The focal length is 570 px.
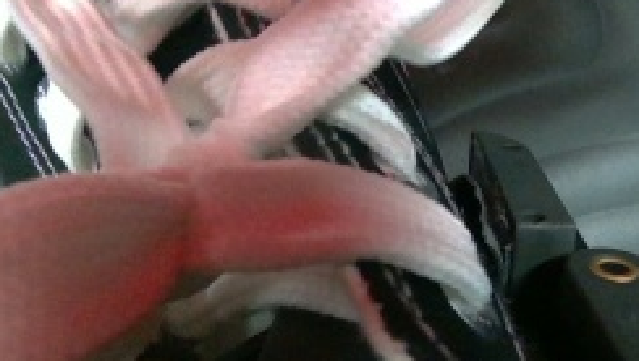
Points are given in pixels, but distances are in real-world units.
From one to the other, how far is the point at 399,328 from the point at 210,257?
0.023 m

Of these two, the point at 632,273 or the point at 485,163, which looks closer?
the point at 632,273

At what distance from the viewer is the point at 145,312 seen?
65 millimetres

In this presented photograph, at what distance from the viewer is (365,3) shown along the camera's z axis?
0.076 metres

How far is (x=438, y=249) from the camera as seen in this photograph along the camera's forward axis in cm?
7.0

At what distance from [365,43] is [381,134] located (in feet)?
0.044

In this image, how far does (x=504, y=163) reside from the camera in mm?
95

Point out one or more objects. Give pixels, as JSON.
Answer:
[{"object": "laced shoe", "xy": [242, 74]}]

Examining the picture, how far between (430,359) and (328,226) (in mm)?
20

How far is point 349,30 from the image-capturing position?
7.6 centimetres

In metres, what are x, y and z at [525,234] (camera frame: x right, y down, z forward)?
(0.029, 0.008, 0.077)

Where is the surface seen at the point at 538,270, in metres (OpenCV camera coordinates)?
(0.032, 0.013, 0.078)

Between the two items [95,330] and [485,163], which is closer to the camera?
[95,330]

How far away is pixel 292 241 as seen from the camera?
68 mm

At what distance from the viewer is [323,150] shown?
0.081m

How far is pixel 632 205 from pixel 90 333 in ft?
0.490

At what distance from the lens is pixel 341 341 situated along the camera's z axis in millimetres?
67
